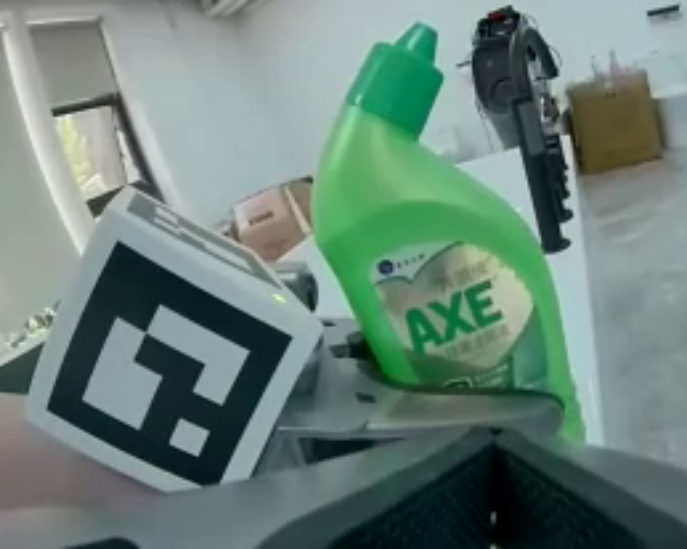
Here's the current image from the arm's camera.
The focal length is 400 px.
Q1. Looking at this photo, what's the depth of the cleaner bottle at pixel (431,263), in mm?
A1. 139 mm

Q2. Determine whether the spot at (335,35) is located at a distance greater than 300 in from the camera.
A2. no

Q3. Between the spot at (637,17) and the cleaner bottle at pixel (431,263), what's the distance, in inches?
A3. 138.8 in

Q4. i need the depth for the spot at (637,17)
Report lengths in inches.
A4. 83.7 in

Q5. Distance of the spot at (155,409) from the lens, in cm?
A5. 12.7 cm

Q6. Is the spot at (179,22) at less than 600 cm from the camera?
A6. yes

